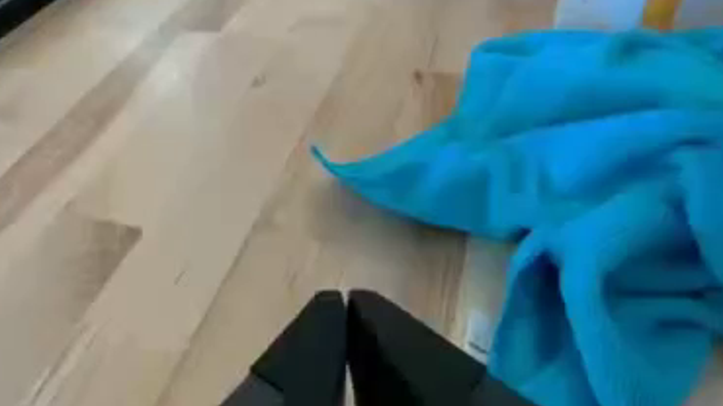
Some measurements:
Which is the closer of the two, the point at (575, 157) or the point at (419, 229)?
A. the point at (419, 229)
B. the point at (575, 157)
B. the point at (575, 157)
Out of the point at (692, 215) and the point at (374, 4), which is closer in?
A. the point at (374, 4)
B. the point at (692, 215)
B. the point at (692, 215)
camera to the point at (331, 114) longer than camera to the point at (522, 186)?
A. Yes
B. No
A. Yes
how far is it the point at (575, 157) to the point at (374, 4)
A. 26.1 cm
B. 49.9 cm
A. 26.1 cm
